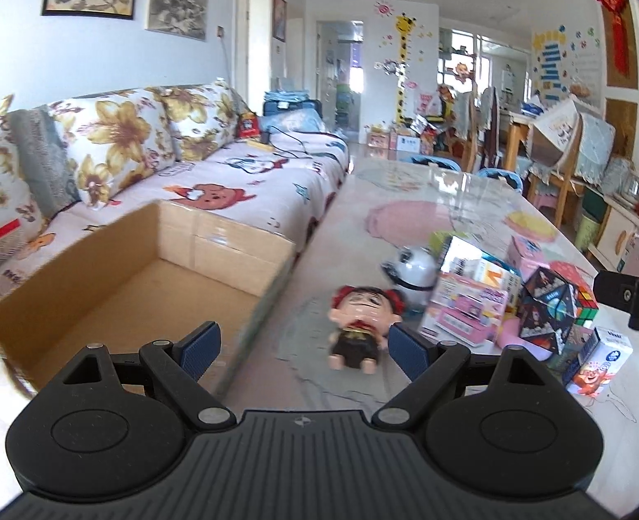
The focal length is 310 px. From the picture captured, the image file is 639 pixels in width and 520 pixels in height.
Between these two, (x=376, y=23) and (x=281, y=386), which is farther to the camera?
(x=376, y=23)

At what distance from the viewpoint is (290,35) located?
2814mm

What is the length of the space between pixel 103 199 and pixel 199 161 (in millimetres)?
509

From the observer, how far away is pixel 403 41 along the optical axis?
3.081 metres

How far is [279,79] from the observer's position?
2.629m

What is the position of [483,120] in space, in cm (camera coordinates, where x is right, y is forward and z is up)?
(119.9, 183.5, 99.1)

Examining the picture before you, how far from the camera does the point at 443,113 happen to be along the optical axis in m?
3.378

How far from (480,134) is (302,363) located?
2.447 meters

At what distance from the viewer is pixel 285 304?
0.328 m

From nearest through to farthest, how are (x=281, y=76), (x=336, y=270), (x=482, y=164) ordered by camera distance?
(x=336, y=270) < (x=482, y=164) < (x=281, y=76)

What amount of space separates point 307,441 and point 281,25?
3.350m

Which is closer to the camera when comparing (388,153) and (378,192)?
(378,192)

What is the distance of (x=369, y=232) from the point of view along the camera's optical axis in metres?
0.492

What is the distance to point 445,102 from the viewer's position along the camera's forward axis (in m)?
3.322

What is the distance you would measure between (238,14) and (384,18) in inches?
91.90

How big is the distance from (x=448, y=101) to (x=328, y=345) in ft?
13.243

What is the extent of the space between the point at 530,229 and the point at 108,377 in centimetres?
72.6

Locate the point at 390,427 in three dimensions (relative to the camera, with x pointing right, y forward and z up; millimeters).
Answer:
(15, 57, -35)

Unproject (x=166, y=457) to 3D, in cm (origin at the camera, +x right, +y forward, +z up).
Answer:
(-2.8, 4.3, -3.7)

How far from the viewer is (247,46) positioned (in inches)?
89.62

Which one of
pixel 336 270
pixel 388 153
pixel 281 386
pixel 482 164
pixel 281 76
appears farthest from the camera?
pixel 388 153

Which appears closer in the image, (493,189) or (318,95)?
(493,189)

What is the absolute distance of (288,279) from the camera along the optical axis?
36.4cm
